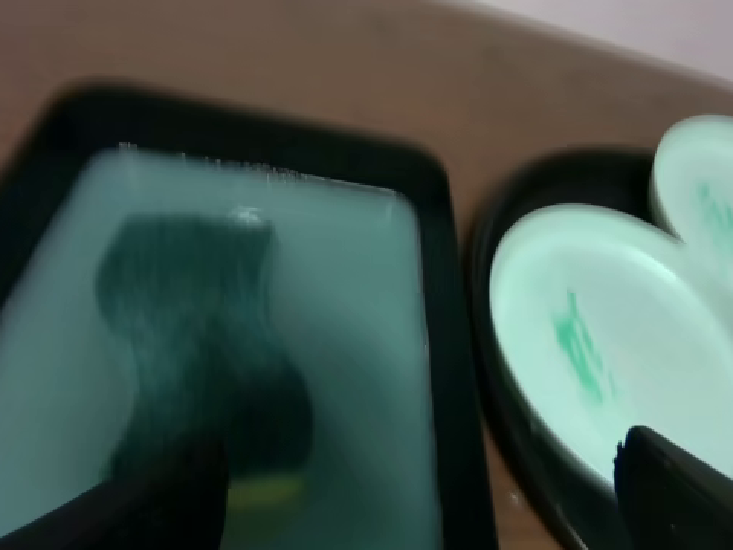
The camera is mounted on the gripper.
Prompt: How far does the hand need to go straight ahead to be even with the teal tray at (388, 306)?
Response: 5.7 in.

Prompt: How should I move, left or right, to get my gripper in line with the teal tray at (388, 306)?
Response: Left.

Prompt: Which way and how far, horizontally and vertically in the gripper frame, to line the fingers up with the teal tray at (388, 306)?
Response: Left by 0.7 in / down by 2.0 in.

